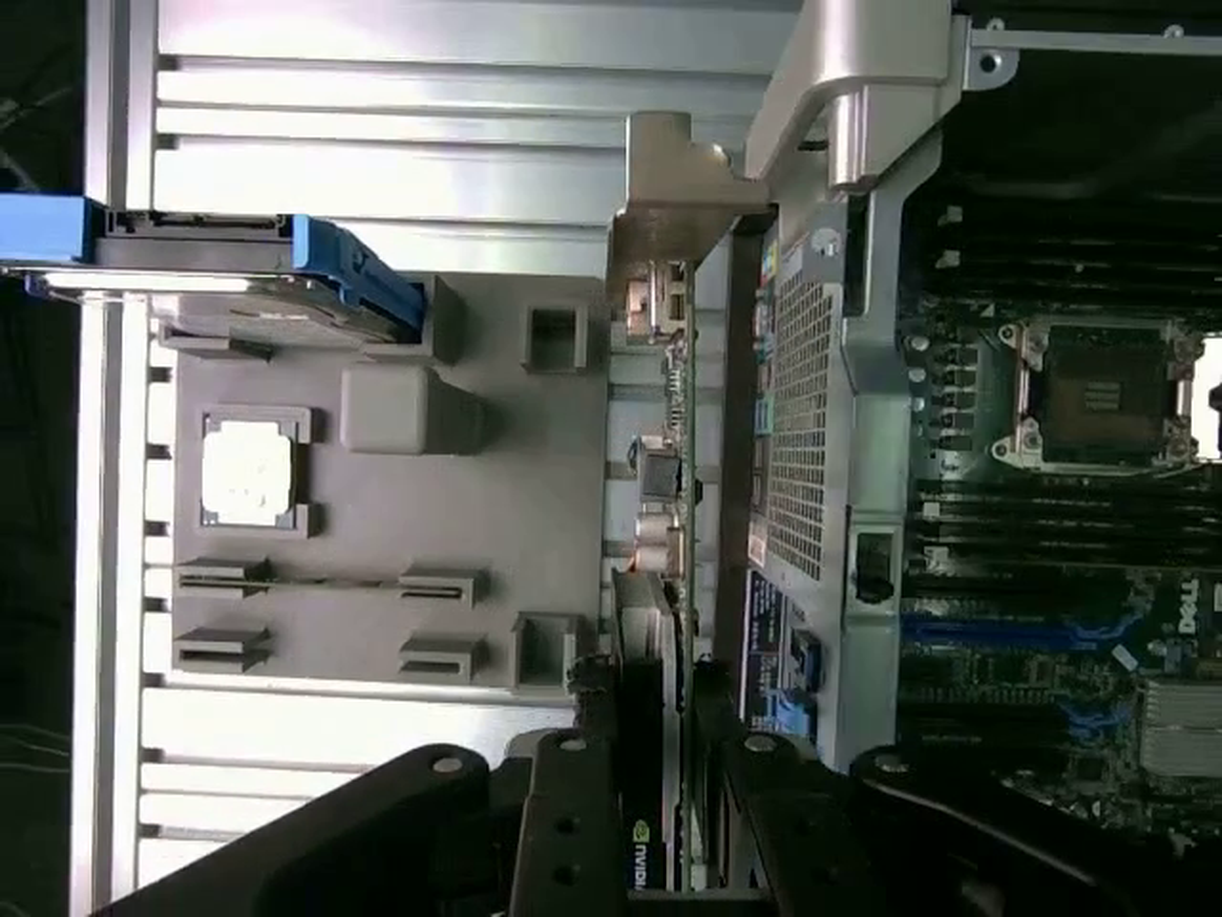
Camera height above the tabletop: 0.378 m
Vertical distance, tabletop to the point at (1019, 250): 0.016 m
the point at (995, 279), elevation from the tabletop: 0.015 m
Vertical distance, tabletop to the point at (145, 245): 0.157 m
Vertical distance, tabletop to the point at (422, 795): 0.287 m
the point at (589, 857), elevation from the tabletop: 0.301 m
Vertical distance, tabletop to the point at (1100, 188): 0.024 m
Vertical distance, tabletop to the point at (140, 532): 0.000 m
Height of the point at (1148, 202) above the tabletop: 0.016 m
